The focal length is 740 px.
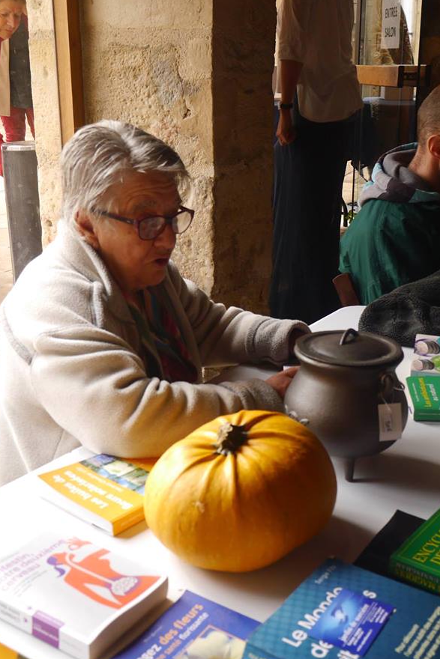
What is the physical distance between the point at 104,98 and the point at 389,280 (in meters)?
1.09

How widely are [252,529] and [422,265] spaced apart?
1.73 meters

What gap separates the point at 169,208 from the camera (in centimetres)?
148

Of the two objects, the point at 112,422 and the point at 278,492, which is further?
the point at 112,422

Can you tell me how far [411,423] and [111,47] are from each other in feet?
5.25

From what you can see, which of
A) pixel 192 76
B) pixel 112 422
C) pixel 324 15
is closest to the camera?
pixel 112 422

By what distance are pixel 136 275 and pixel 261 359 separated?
1.16 feet

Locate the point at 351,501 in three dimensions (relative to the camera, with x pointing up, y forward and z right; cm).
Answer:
(-24, 106, 19)

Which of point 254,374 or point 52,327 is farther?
point 254,374

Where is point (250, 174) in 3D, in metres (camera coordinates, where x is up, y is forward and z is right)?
(0.52, 2.47, 0.10)

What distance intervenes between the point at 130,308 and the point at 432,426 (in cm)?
64

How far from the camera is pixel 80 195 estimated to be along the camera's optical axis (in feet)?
4.73

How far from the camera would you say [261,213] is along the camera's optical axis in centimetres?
258

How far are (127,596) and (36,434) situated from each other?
68 cm

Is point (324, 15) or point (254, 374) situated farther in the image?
point (324, 15)

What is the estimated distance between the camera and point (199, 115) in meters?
2.24

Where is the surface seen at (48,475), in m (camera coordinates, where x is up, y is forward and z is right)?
(-0.21, 1.09, -0.25)

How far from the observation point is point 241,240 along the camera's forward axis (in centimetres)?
249

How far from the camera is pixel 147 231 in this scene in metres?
1.45

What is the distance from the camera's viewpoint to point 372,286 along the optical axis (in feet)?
7.86

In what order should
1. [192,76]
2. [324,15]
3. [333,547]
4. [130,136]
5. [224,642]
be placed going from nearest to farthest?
1. [224,642]
2. [333,547]
3. [130,136]
4. [192,76]
5. [324,15]

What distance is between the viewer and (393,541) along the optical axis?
37.2 inches

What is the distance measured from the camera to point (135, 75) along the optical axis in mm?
2307
